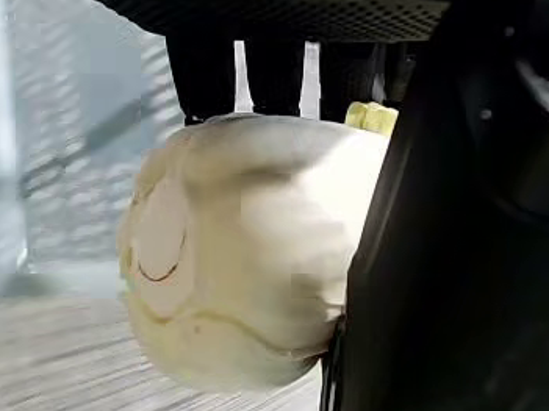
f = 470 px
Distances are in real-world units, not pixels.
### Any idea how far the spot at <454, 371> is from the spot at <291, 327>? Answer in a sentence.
Measured point to point, the spot at <454, 371> and the spot at <291, 327> are 2.9 centimetres apart.

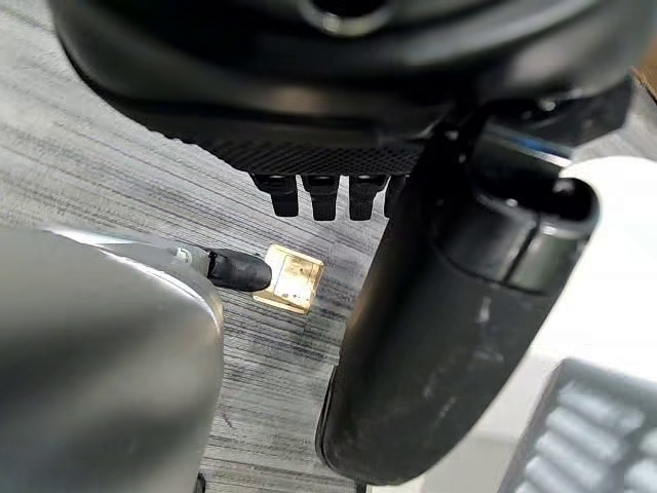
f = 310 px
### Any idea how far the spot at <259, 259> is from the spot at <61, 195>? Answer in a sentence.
Measured point to point, the spot at <259, 259> and the spot at <61, 195> are 32.8 centimetres apart.

